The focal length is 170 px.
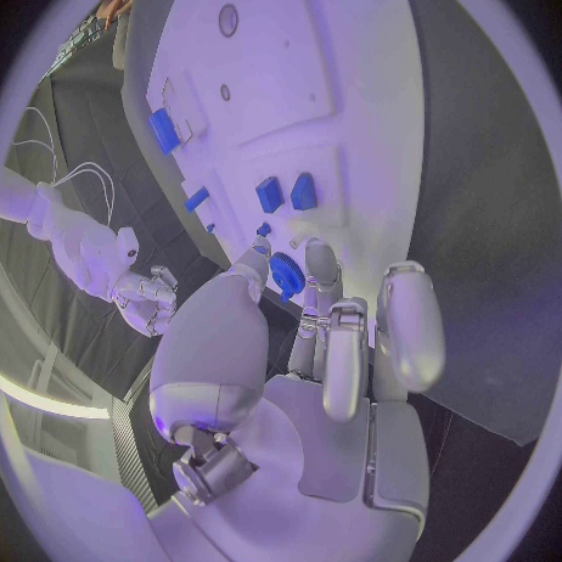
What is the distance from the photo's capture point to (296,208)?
11.1 cm

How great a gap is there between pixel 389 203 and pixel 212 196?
0.23 metres

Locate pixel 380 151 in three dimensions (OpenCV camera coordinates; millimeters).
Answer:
(57, -60, 75)

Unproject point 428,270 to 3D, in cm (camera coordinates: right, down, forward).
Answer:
(11.4, -0.7, 9.8)

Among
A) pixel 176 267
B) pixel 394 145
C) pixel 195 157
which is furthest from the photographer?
pixel 176 267

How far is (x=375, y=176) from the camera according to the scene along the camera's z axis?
8.6 centimetres

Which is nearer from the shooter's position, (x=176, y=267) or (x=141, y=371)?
(x=141, y=371)

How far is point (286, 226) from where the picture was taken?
0.18 metres

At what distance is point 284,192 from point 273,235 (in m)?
0.07

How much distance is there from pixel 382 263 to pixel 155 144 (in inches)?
20.00

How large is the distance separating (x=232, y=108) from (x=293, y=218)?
9.8 cm

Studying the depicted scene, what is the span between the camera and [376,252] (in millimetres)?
120

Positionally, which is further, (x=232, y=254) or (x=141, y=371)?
(x=141, y=371)

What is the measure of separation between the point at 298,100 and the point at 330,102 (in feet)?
0.07

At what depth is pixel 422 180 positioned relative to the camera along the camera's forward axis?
7.1 cm

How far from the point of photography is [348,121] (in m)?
0.07

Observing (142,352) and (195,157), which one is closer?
(195,157)

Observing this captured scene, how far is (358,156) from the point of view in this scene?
8.5 centimetres

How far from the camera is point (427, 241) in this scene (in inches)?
3.47

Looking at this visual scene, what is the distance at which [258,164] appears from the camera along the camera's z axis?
0.14 metres

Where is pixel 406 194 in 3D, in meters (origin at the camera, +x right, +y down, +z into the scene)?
(0.076, -0.042, 0.078)

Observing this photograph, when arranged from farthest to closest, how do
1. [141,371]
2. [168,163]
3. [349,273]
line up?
[141,371] → [168,163] → [349,273]

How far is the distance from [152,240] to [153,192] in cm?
24.2
